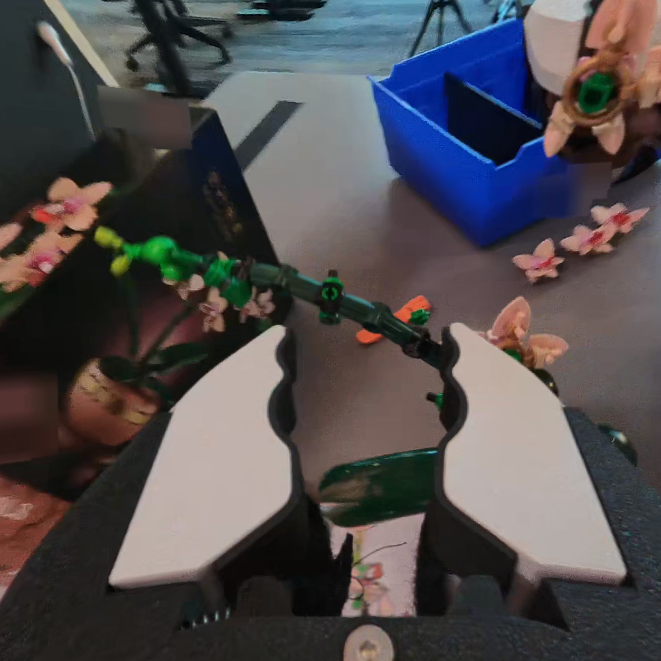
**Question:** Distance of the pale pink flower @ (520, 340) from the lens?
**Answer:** 16.1 centimeters

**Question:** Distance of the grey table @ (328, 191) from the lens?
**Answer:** 54.6 centimeters

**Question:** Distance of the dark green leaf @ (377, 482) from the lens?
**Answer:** 17.1 centimeters

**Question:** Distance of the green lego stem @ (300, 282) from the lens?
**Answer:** 13.5 centimeters

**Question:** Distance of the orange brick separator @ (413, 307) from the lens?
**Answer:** 39.0 centimeters

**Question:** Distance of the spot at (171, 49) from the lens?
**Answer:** 235.3 centimeters

